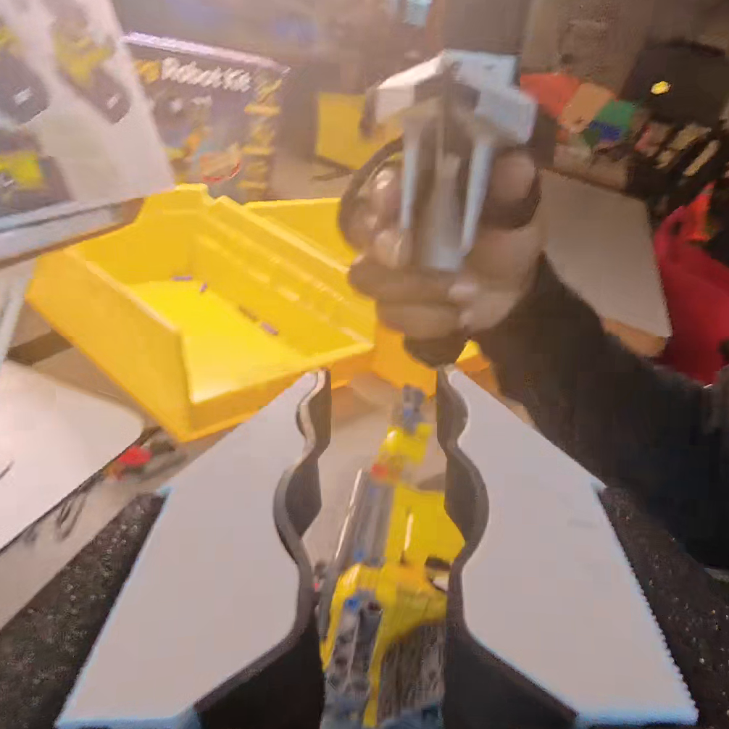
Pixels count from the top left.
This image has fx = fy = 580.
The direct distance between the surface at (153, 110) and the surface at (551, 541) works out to 28.1 inches.
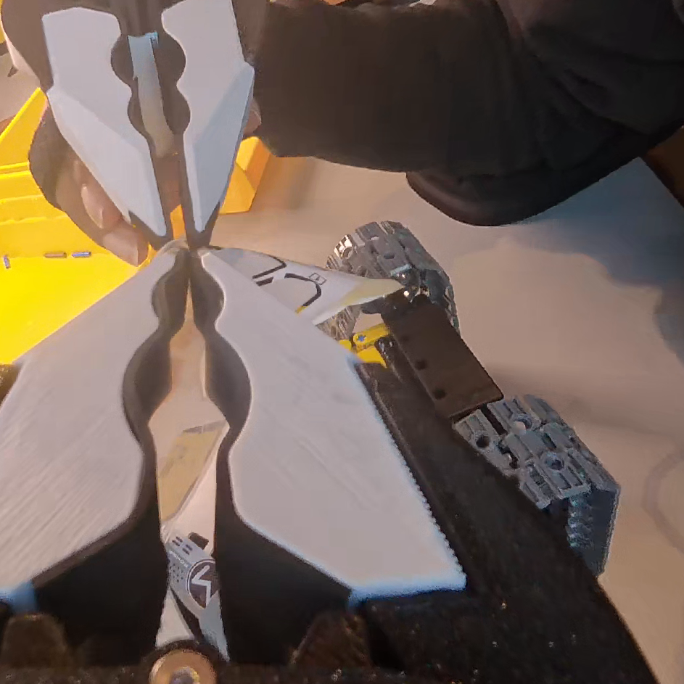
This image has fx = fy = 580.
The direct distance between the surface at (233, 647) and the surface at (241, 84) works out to 8.5 inches.
